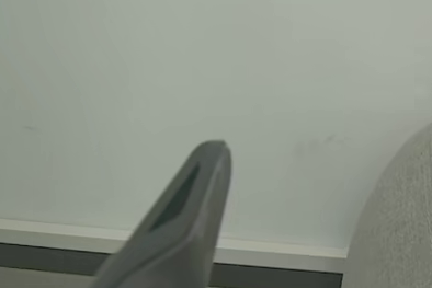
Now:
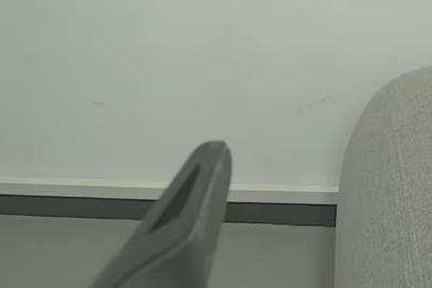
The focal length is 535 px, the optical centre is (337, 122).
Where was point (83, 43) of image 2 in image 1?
[7, 42]
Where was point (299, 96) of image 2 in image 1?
[300, 133]
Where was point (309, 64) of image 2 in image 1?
[316, 89]
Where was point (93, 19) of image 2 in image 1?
[20, 9]
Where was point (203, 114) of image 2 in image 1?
[168, 147]
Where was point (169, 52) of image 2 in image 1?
[123, 61]
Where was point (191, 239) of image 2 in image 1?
on the gripper
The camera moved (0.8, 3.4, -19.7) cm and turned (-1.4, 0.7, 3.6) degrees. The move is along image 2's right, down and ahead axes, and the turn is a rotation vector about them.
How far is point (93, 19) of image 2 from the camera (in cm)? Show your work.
Match in image 1: (20, 9)
Lens distortion: small
With the camera's turn undone = (20, 9) rotated by (1.4, -0.7, -3.6) degrees = (2, 15)
Parallax in x = 2 - 93 = -91 px
Pixels from centre = 2 - 337 = -335 px
Depth = (focal length * move right - pixels from centre * move ahead) / parallax = (535 * 0.8 - (-335) * (-19.7)) / (-91) = (428 - 6599.5) / (-91) = -6171.5 / (-91) = 67.8 cm
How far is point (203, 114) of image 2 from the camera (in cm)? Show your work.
Match in image 1: (168, 147)
Lens distortion: small
With the camera's turn undone = (168, 147) rotated by (1.4, -0.7, -3.6) degrees = (162, 145)
Parallax in x = 162 - 203 = -41 px
Pixels from centre = 162 - 337 = -175 px
Depth = (focal length * move right - pixels from centre * move ahead) / parallax = (535 * 0.8 - (-175) * (-19.7)) / (-41) = (428 - 3447.5) / (-41) = -3019.5 / (-41) = 73.6 cm
